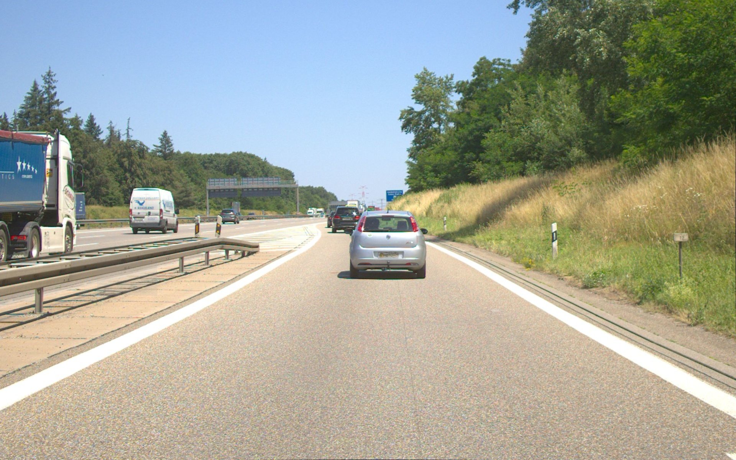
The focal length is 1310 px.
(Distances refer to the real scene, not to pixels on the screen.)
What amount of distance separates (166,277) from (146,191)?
5137 centimetres

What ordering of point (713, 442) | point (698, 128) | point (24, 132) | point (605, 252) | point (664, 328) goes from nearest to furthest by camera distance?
1. point (713, 442)
2. point (664, 328)
3. point (605, 252)
4. point (24, 132)
5. point (698, 128)

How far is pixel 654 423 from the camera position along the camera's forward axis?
30.5 feet

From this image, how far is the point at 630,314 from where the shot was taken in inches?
746

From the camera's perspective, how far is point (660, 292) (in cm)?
1986

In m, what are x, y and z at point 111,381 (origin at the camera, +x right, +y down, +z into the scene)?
(-2.21, 1.35, 11.42)

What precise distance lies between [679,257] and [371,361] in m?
11.8

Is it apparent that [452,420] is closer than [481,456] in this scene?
No

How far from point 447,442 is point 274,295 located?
1408 cm

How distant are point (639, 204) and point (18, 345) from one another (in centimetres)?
2018

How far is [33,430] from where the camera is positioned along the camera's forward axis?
8830 mm

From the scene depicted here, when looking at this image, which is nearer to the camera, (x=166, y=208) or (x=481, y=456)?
(x=481, y=456)

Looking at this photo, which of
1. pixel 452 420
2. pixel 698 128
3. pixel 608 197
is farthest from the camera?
pixel 698 128

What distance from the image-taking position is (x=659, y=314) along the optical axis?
18.6 m

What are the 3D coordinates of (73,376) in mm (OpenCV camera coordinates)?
(-2582, 1326, 11596)

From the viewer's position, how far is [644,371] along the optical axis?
12.3 meters

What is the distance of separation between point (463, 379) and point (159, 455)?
4.27 meters

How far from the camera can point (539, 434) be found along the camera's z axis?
8733mm

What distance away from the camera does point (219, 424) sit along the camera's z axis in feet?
29.7

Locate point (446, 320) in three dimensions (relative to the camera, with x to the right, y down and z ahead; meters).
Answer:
(1.09, 1.28, 17.81)

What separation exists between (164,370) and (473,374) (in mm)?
2840

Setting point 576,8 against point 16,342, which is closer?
point 16,342

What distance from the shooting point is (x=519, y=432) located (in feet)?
29.1
